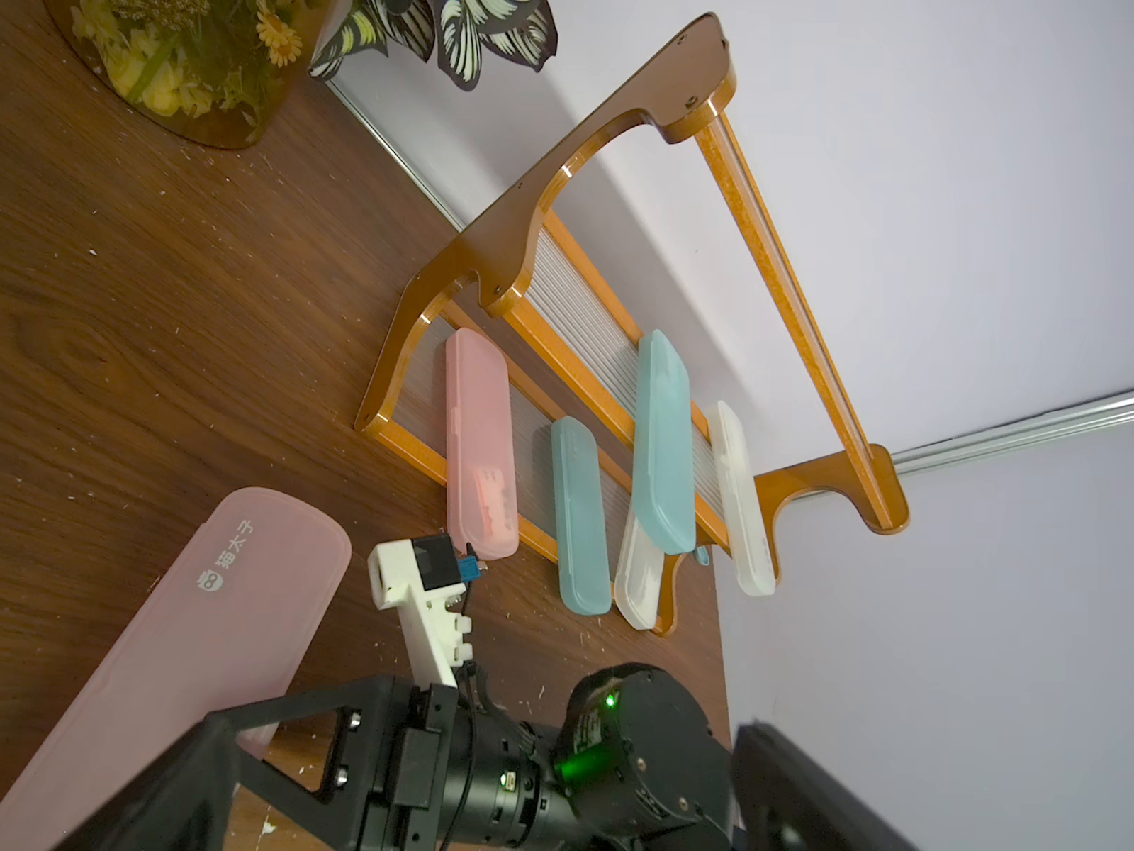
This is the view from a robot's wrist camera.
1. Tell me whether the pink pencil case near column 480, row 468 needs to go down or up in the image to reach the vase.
Up
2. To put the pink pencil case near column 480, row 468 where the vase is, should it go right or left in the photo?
Left
